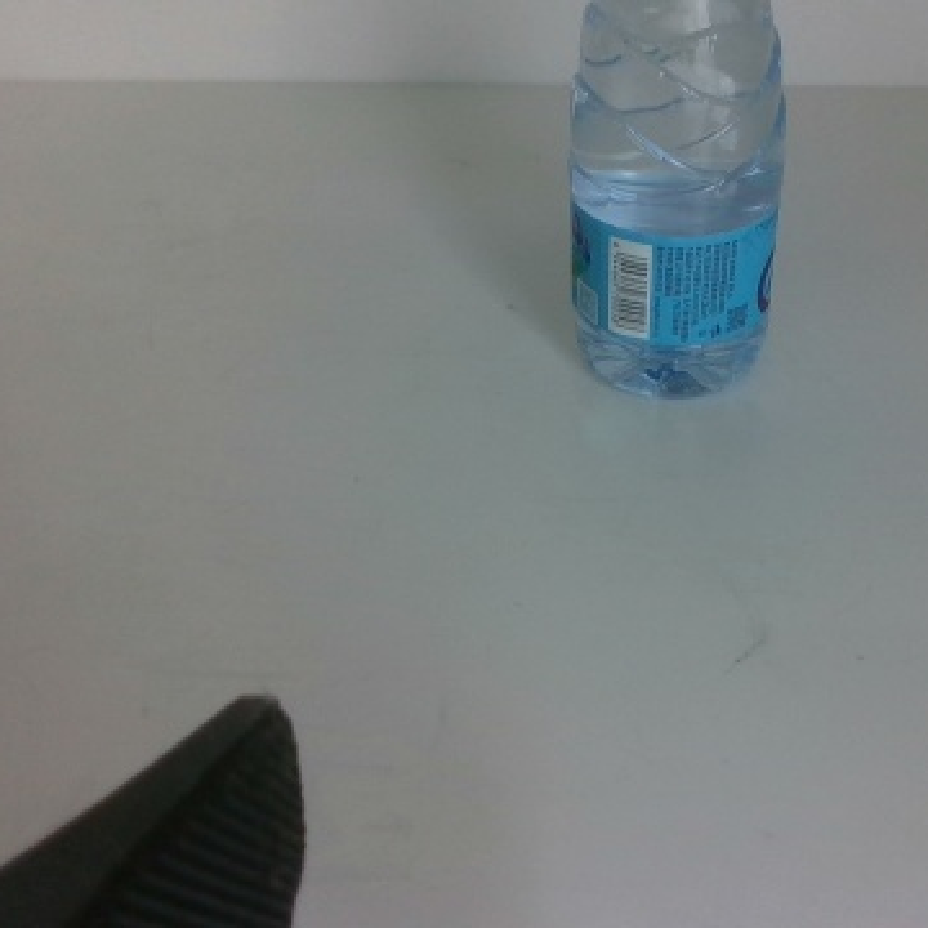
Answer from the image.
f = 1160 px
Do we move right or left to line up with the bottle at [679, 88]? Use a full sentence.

Relative to my fingers, the bottle at [679, 88] is on my right.

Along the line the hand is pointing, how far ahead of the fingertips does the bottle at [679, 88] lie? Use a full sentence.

Counting only the direction the gripper points, the bottle at [679, 88] is ahead of the jaw tips by 0.234 metres.

